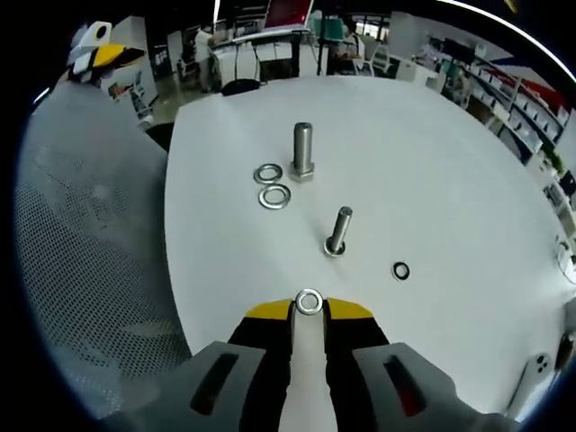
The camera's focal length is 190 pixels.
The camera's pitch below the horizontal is 55°.
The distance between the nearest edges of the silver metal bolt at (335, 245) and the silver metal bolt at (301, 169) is 8.1 cm.
